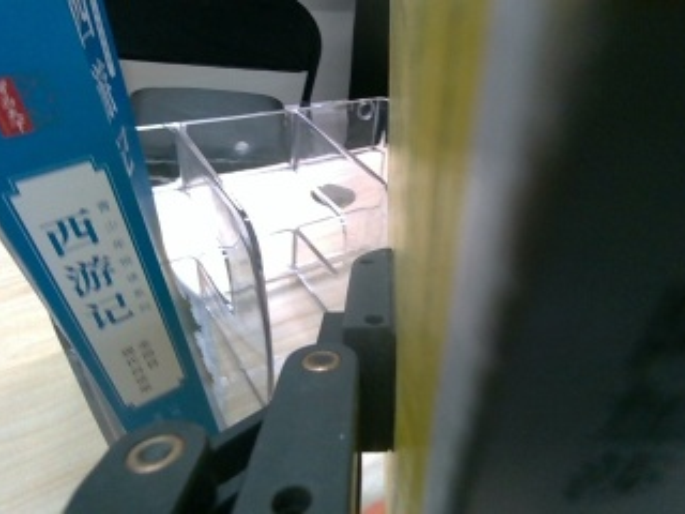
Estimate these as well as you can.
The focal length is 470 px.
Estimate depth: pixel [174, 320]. About 0.150 m.
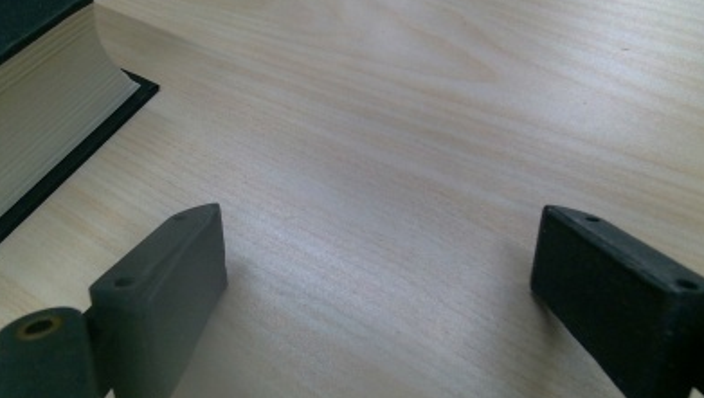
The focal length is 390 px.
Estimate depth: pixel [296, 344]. About 0.095 m.
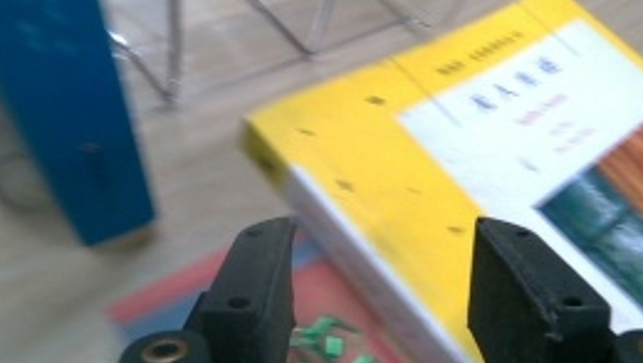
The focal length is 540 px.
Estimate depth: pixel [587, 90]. About 0.186 m.
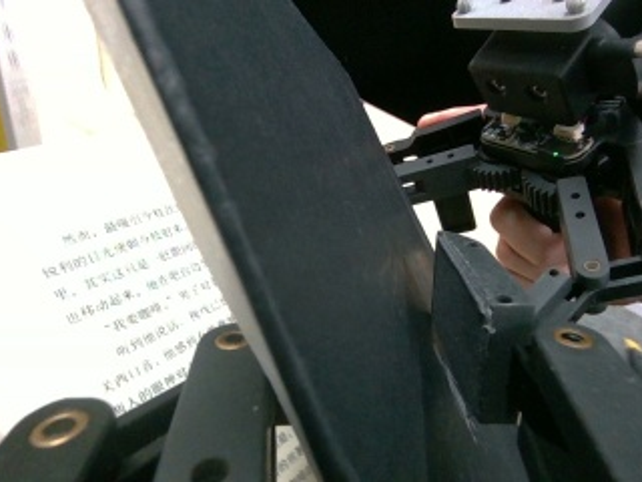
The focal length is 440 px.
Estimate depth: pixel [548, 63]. About 0.158 m.
